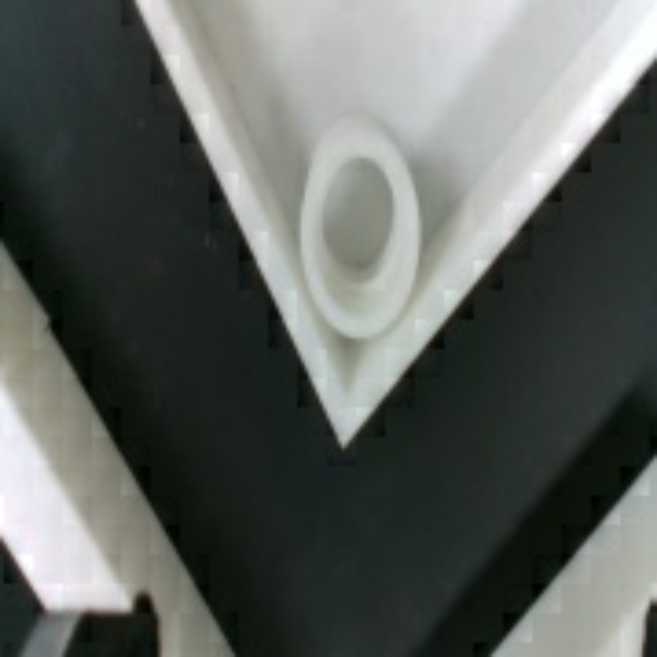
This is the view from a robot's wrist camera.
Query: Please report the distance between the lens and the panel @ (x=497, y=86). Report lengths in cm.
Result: Estimated at 17.5 cm.
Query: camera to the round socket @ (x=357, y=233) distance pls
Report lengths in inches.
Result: 7.3 in or so.
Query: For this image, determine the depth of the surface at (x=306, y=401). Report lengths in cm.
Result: Roughly 19.5 cm from the viewpoint.
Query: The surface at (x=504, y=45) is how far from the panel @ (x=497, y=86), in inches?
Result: It comes to 0.3 in.
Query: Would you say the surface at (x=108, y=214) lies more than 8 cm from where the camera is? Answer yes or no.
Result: yes
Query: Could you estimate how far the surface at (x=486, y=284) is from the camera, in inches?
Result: The depth is 7.4 in.
